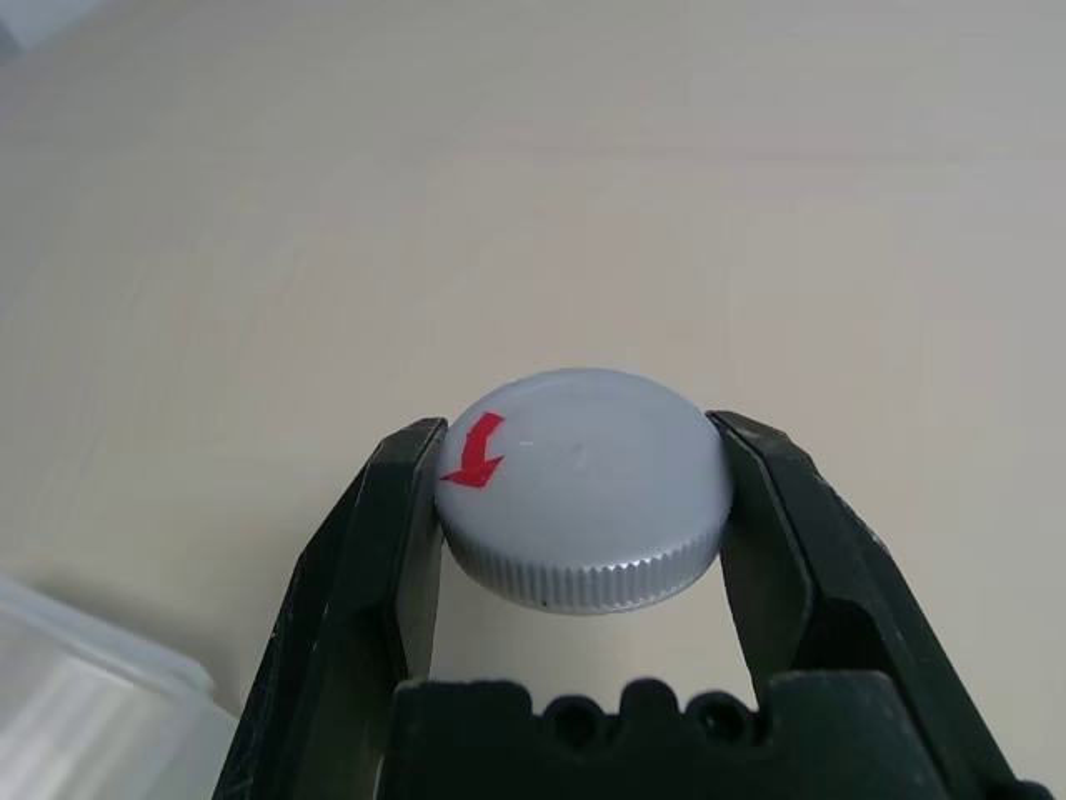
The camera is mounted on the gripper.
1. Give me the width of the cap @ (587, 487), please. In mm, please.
48 millimetres
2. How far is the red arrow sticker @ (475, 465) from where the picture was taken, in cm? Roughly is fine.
11 centimetres
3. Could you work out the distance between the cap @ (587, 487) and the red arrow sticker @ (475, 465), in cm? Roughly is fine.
2 centimetres
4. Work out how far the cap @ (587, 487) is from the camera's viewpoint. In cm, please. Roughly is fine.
10 centimetres
